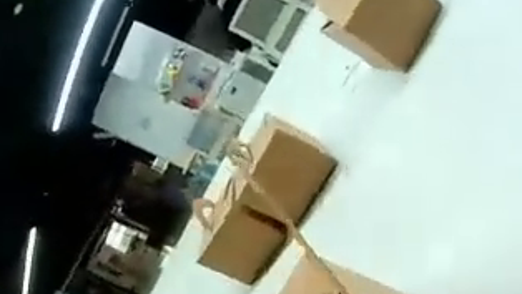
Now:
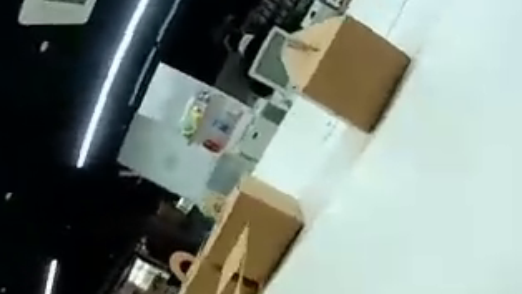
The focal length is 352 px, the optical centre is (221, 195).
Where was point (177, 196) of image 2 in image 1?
[152, 156]
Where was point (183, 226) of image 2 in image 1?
[158, 185]
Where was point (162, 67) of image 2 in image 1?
[136, 26]
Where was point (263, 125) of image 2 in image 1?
[242, 79]
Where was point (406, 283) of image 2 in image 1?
[489, 203]
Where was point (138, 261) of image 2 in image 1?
[115, 224]
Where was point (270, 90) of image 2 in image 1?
[248, 44]
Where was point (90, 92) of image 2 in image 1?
[64, 54]
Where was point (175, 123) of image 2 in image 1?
[151, 82]
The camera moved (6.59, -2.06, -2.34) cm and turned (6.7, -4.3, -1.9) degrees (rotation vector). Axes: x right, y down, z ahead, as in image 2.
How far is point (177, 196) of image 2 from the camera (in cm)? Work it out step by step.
Match in image 1: (152, 156)
Lens distortion: small
With the camera's turn undone = (152, 156) rotated by (-6.7, 4.3, 1.9) degrees = (180, 196)
Parallax in x = 180 − 177 = 3 px, too small to triangulate
Depth ≈ 597.3 cm
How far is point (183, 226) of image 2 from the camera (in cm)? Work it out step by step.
Match in image 1: (158, 185)
Lens distortion: small
With the camera's turn undone = (158, 185) rotated by (-6.7, 4.3, 1.9) degrees = (185, 225)
Parallax in x = 185 − 183 = 2 px, too small to triangulate
Depth ≈ 567.9 cm
